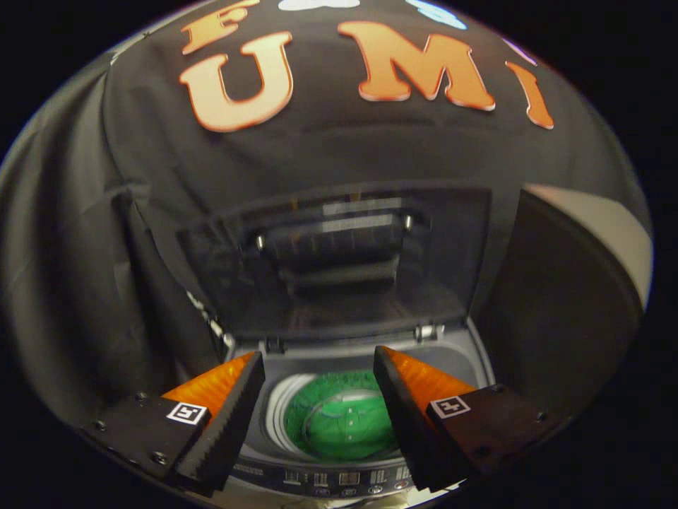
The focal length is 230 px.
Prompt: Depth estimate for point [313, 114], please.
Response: Approx. 41.0 cm

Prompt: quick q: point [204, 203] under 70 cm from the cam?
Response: Yes

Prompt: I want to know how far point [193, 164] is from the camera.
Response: Approx. 47.7 cm

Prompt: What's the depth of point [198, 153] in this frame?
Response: Approx. 45.9 cm

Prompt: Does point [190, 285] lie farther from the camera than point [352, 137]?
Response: Yes

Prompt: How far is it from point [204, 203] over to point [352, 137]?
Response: Approx. 43.4 cm

